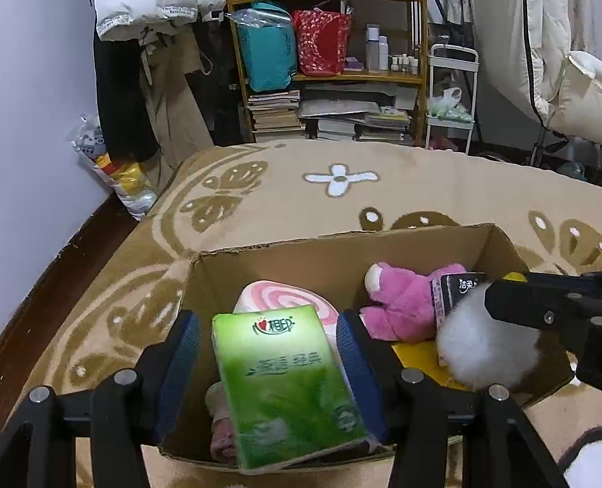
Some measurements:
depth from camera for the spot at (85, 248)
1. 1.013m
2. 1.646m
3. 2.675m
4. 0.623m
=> 1. 1.013m
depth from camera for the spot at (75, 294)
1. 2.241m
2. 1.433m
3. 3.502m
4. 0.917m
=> 4. 0.917m
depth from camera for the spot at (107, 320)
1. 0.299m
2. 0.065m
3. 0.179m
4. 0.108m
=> 1. 0.299m
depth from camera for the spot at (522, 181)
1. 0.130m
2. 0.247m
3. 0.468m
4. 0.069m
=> 3. 0.468m
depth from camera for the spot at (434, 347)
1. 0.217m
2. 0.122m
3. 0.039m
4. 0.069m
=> 1. 0.217m
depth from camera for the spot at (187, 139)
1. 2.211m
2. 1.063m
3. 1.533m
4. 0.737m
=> 2. 1.063m
